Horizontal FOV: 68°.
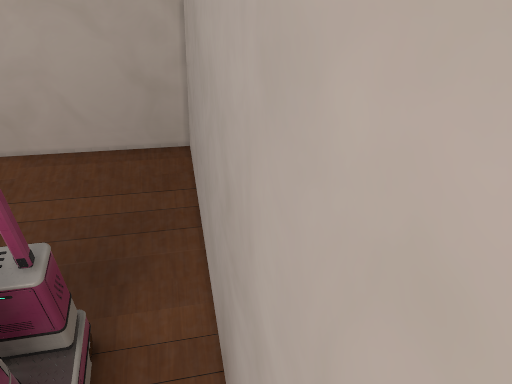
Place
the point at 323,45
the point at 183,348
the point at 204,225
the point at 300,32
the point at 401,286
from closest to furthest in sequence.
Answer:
the point at 401,286
the point at 323,45
the point at 300,32
the point at 183,348
the point at 204,225

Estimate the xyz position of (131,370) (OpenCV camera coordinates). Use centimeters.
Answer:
(-55.3, 79.4, 169.9)

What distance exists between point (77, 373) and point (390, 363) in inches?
58.51

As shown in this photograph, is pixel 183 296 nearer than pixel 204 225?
Yes

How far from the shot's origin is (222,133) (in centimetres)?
111.8

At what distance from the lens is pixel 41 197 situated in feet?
8.043

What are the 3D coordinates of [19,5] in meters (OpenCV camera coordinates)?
(-1.321, -1.041, 2.133)

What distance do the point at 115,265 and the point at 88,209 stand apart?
50.4 centimetres

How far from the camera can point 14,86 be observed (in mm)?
2418

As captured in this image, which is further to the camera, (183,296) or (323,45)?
(183,296)

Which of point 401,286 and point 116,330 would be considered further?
point 116,330

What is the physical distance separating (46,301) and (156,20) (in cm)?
177.1

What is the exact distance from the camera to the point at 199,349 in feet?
5.884

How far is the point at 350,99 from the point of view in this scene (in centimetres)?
32.4

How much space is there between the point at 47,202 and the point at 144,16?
1.305 meters

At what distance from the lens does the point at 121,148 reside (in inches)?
113.46

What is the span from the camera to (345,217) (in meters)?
0.353

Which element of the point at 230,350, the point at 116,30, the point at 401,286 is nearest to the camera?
the point at 401,286

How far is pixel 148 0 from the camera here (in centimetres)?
225.4

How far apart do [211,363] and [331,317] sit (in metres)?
1.518

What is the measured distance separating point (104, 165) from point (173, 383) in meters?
1.649

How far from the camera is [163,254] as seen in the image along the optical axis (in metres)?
2.189

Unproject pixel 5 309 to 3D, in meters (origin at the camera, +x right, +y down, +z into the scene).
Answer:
(-0.816, 0.383, 1.245)
